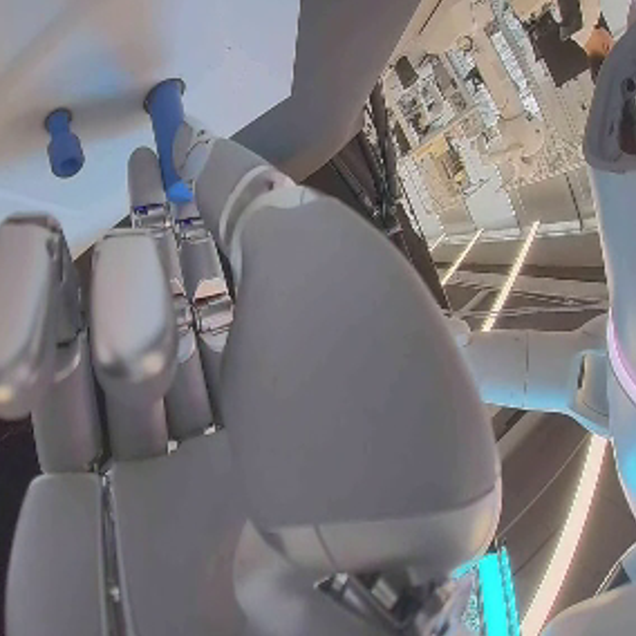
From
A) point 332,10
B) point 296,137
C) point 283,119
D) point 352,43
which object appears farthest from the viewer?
point 296,137

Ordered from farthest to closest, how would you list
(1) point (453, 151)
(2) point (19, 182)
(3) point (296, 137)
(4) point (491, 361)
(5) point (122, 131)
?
(1) point (453, 151) → (4) point (491, 361) → (3) point (296, 137) → (5) point (122, 131) → (2) point (19, 182)

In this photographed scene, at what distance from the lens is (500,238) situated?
12.311 ft

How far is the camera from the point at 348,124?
0.457m

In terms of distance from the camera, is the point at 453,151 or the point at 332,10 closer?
the point at 332,10

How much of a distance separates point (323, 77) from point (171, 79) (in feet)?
0.554

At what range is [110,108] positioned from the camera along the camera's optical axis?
0.096m

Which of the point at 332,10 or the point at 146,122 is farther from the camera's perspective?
the point at 332,10

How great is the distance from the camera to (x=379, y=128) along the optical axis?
600mm

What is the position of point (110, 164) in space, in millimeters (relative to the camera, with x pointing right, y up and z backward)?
(-115, 66, -131)

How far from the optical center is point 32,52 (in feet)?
0.158

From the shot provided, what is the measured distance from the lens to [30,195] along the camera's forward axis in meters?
0.099

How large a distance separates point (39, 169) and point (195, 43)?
0.089 metres

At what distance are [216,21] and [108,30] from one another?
52 millimetres

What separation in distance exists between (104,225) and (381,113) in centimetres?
58.5

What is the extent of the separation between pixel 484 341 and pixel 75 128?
1.662 feet

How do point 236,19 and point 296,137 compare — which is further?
point 296,137

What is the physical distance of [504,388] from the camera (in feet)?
1.306

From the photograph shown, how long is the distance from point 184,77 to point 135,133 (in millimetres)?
37

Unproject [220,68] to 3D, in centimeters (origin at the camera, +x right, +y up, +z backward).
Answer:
(-5.0, 10.7, -13.2)

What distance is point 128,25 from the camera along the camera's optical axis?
70 mm

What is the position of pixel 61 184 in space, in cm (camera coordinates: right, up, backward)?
(-13.4, 5.1, -11.3)

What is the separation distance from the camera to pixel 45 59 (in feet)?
0.177
